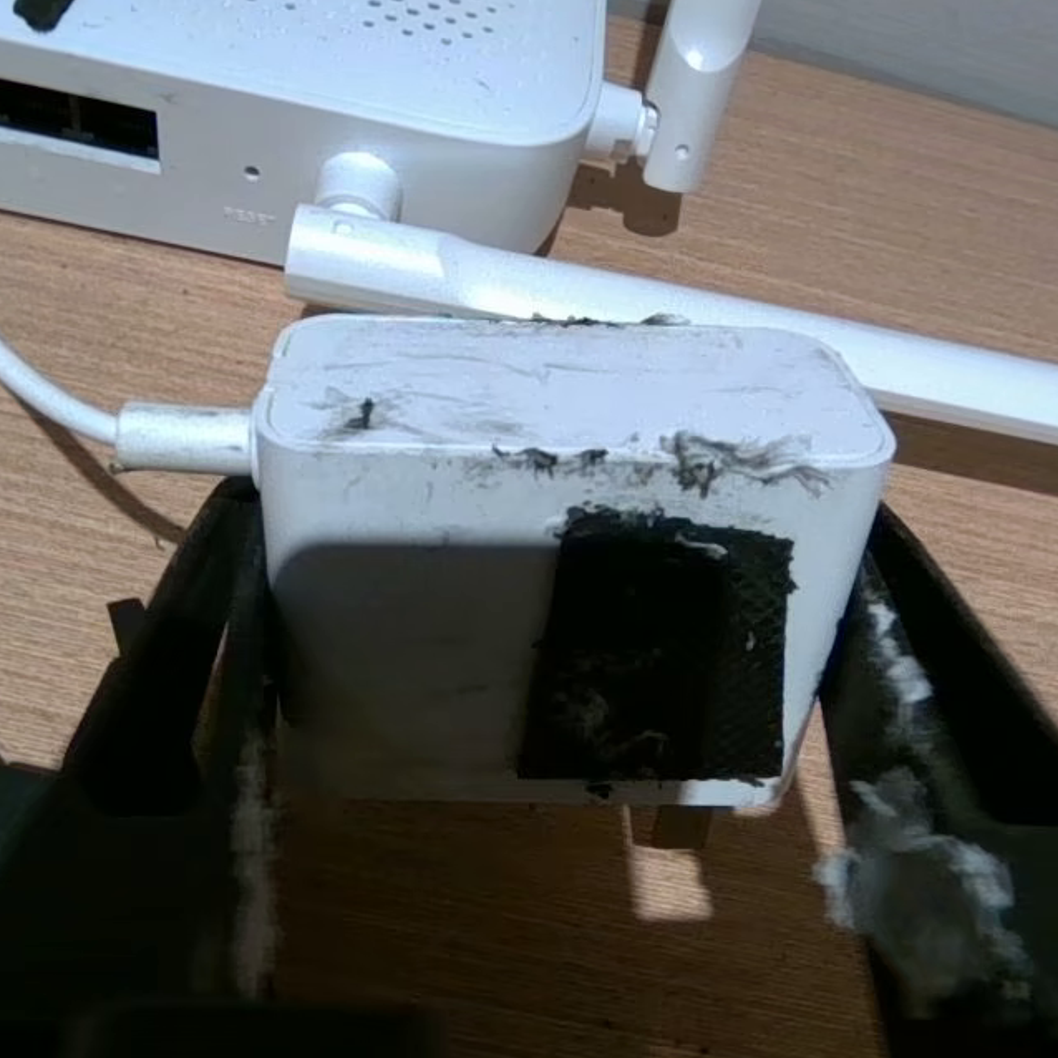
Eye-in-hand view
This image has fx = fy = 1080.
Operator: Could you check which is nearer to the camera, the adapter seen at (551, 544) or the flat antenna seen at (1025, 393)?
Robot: The adapter sits closer.
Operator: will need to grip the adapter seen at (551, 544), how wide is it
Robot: About 5.6 cm, judging by the image.
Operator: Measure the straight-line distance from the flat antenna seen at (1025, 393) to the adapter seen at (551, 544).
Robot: It's about 9.9 cm.
